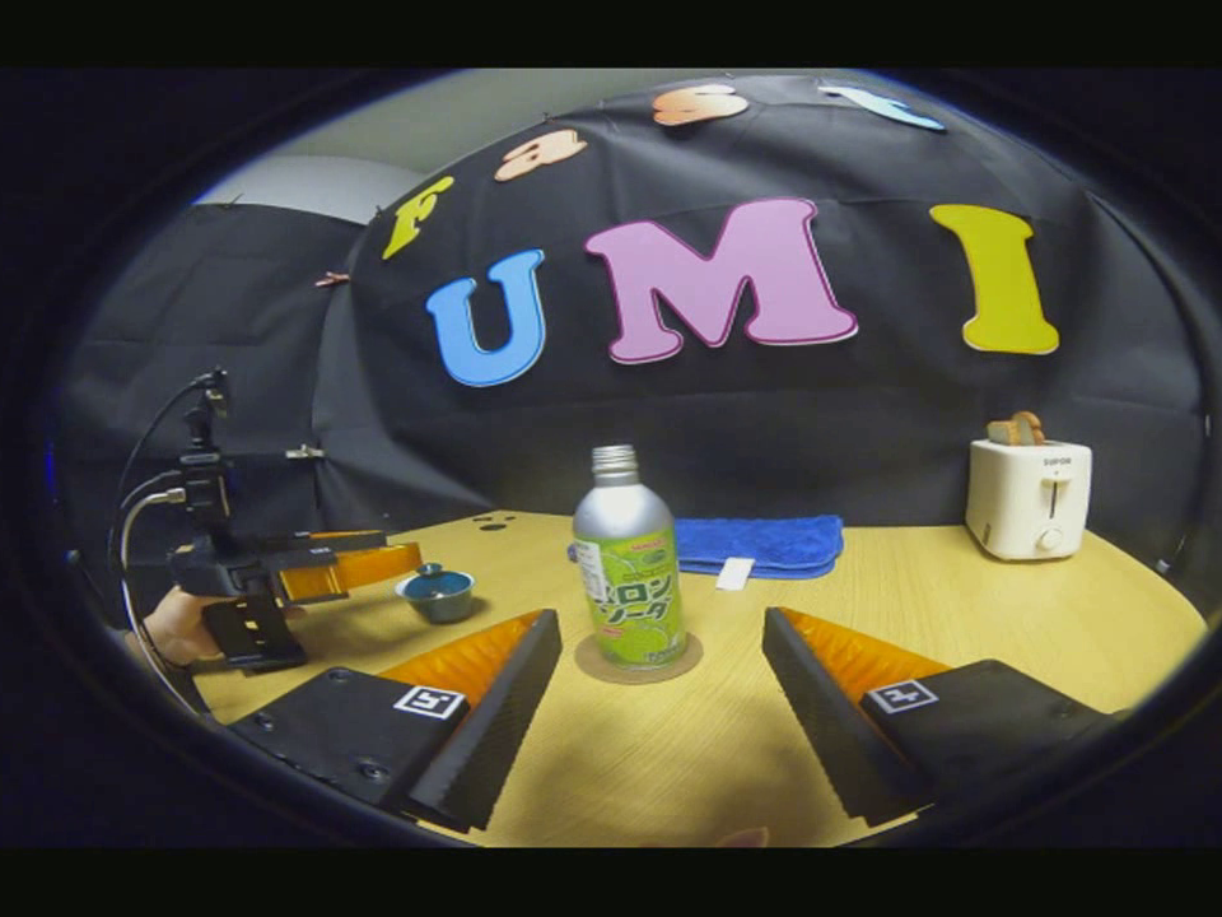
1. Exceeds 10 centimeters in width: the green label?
no
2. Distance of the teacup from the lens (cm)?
It's about 31.5 centimeters away.
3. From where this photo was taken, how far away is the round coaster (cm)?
The round coaster sits about 23.9 centimeters away.
